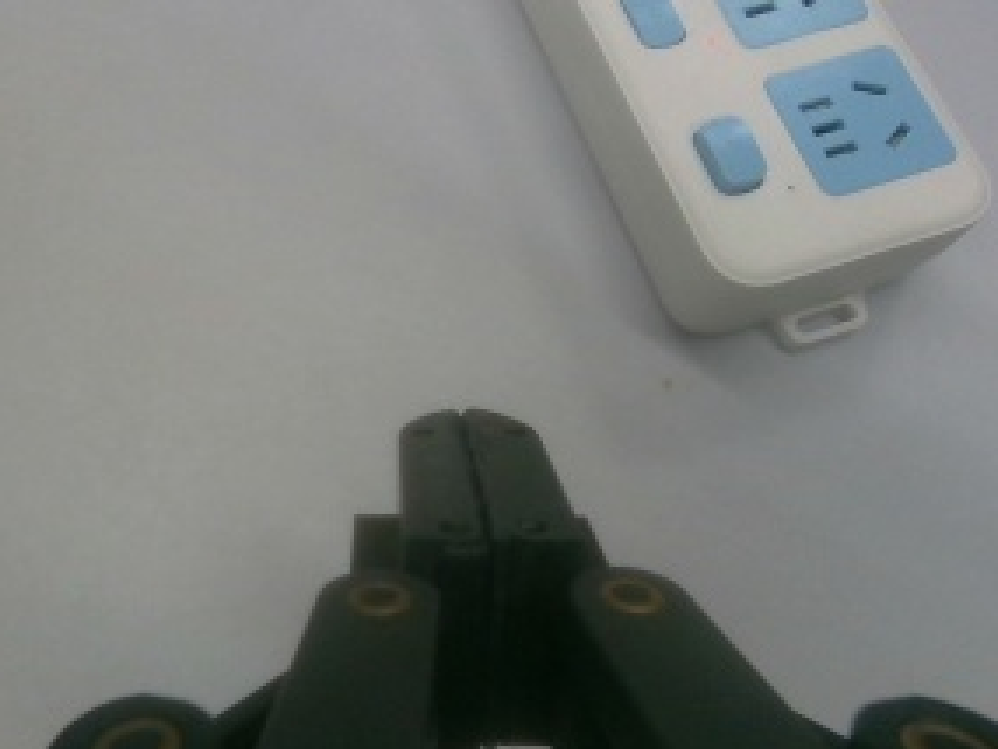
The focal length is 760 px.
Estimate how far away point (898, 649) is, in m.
0.17
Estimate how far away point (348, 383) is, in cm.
18.7
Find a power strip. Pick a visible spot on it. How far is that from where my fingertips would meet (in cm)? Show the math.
Where the fingertips would meet: pixel (454, 464), depth ~ 11.2 cm
Power strip: pixel (786, 155), depth ~ 17.0 cm
Forward = object depth - fingertip depth = 17.0 - 11.2 = 5.8 cm
Right of the fingertips ~ 7.9 cm
Down from the fingertips ~ -6.6 cm
Distance = sqrt(forward**2 + right**2 + down**2) = sqrt(5.8**2 + 7.9**2 + (-6.6)**2) = 11.8 cm
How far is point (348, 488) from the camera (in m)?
0.18
